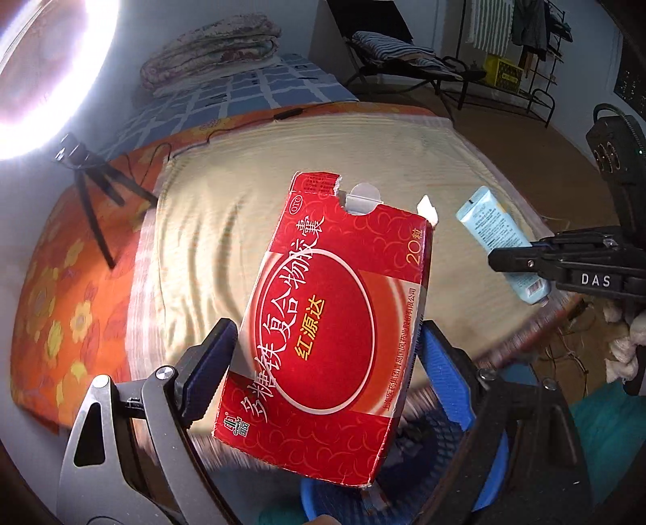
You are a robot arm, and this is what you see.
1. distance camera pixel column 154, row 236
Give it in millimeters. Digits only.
268
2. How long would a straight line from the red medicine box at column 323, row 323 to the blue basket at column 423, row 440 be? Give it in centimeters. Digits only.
16.3
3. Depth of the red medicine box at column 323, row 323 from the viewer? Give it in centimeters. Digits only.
9.6
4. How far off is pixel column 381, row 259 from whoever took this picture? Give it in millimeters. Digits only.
104
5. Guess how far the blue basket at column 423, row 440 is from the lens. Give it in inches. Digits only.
6.0
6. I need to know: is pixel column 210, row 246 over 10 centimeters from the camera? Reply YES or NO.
YES.
